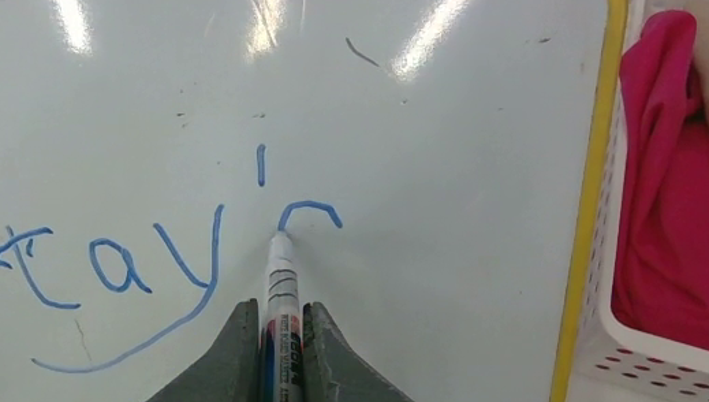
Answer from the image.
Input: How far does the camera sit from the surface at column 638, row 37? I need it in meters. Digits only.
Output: 0.407
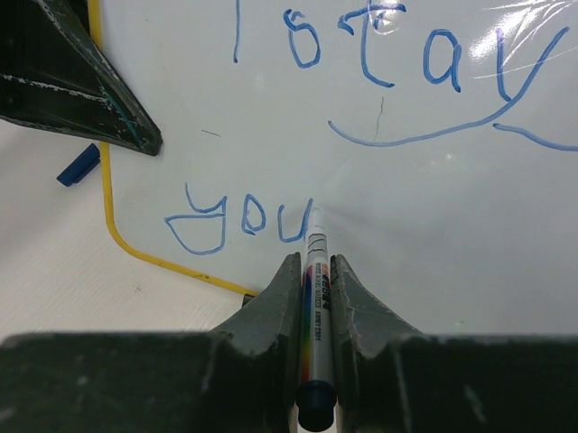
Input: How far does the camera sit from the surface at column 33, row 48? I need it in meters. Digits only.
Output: 0.206
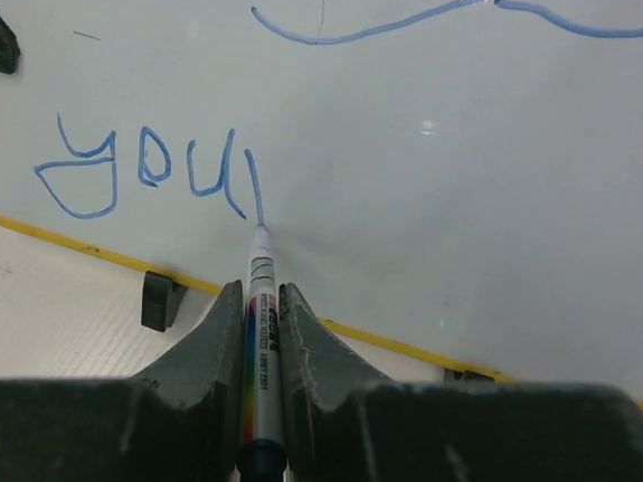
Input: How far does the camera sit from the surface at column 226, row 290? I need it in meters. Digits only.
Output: 0.134
